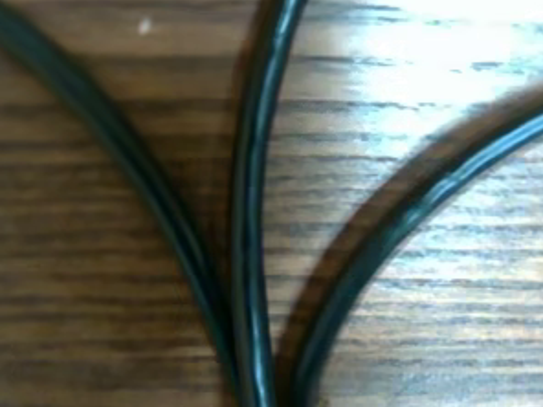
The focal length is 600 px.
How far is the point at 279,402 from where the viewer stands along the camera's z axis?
0.09m

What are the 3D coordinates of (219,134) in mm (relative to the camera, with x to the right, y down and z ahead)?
(-7, -9, 85)

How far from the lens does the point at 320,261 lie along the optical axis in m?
0.09

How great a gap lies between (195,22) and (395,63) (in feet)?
0.09

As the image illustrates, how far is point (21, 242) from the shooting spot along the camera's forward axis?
0.287 ft

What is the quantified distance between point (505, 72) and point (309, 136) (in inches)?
1.13

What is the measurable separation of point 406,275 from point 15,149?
5.9 centimetres

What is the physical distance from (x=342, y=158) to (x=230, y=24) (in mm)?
24

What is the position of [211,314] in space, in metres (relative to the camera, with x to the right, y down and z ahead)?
(-0.009, 0.016, 0.086)

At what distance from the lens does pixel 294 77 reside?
84mm

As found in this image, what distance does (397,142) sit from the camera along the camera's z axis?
0.09m

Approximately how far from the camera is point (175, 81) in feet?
0.27

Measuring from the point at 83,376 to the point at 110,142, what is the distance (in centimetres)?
3.7

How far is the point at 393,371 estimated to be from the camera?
0.303ft

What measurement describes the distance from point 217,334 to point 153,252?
15 mm

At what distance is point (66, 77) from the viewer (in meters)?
0.08

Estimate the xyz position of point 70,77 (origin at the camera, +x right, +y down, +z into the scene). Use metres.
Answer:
(-0.027, -0.017, 0.082)

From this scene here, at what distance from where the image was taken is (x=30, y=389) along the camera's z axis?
91 mm
